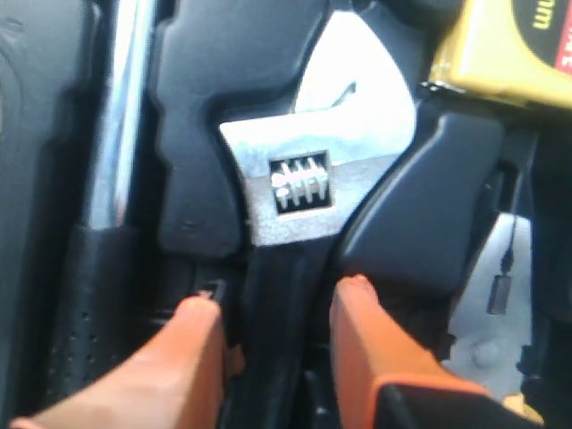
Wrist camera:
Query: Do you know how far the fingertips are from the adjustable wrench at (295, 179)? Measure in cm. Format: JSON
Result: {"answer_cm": 3.9}
